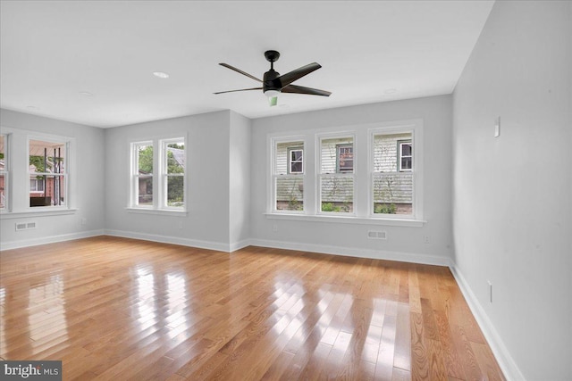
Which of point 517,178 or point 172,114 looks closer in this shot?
point 517,178

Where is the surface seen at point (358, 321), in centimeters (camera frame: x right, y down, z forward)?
(64, 116, 250)

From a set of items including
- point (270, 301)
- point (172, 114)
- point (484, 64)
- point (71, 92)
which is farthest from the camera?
point (172, 114)

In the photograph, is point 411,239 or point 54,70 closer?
point 54,70

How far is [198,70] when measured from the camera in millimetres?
3396

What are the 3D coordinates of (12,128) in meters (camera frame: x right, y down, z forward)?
(-5.11, -1.15, 5.27)

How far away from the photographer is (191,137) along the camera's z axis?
5.60 m

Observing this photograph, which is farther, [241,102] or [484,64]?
[241,102]

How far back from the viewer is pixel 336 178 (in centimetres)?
513

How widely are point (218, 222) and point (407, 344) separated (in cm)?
389

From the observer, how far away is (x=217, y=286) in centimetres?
338

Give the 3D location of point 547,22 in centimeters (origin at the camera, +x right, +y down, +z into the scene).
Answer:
(126, -81, 136)

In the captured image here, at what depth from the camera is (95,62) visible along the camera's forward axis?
318 cm

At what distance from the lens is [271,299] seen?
301 cm

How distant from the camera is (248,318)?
8.45 ft

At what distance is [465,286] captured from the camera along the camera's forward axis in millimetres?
3129

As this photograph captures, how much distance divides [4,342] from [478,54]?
4.63 m

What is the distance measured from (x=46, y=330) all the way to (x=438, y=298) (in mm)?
3675

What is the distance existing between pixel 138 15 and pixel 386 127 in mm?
3727

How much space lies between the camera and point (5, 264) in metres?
4.23

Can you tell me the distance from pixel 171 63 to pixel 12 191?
460cm

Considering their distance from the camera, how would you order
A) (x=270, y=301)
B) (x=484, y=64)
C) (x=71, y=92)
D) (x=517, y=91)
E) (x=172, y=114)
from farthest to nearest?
1. (x=172, y=114)
2. (x=71, y=92)
3. (x=270, y=301)
4. (x=484, y=64)
5. (x=517, y=91)

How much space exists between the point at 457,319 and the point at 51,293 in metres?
4.17
